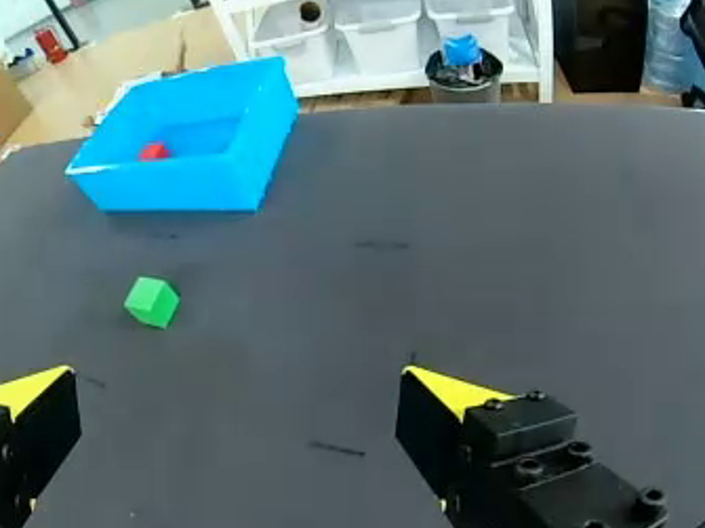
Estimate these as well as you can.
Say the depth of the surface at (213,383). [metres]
0.308 m
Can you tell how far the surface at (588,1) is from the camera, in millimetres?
1178 mm
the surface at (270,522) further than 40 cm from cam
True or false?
false
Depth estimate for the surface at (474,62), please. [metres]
1.267 m
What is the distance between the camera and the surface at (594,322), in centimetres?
26.9 cm
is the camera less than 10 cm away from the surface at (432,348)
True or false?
false
